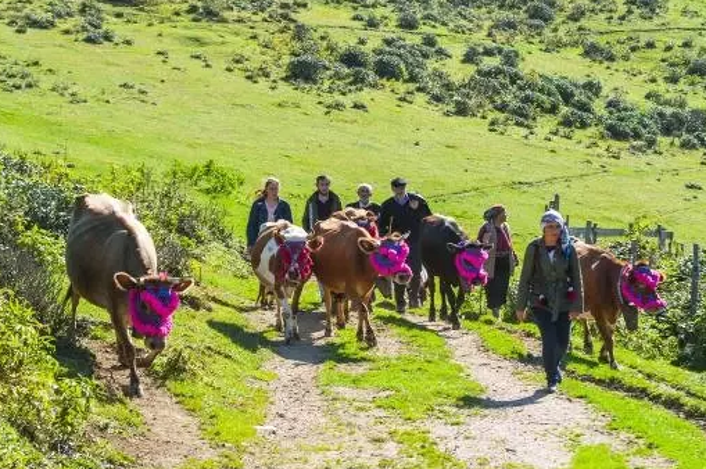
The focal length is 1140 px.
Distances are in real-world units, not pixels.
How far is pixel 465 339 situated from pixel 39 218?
27.9 ft

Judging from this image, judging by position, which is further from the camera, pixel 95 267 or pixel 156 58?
pixel 156 58

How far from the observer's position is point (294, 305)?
2242 centimetres

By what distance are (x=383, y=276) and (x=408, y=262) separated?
12.5 ft

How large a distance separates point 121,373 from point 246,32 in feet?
214

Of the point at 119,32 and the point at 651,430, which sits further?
the point at 119,32

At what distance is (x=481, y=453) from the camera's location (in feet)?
44.5

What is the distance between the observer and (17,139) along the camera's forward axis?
4367 cm

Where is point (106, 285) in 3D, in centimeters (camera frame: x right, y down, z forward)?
(-346, 71, 1592)

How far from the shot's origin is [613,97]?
79045 millimetres

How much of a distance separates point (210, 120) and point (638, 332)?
1421 inches

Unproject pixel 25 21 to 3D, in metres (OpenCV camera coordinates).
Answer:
(-20.25, -13.17, 70.17)

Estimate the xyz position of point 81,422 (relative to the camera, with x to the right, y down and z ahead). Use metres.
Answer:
(-2.98, 2.06, 12.44)

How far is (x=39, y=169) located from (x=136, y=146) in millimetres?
22694

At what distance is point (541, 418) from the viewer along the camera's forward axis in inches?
601

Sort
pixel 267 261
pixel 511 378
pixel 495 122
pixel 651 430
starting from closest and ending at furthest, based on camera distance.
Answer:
pixel 651 430 < pixel 511 378 < pixel 267 261 < pixel 495 122

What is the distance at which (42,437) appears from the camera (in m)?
12.0

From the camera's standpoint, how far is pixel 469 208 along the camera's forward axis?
47092mm

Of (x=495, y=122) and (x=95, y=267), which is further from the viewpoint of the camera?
(x=495, y=122)

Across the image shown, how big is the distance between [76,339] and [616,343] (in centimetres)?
1147

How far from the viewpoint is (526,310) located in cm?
1661

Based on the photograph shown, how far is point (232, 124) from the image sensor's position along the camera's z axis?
56351 mm

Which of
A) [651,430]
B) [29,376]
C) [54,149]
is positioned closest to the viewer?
[29,376]
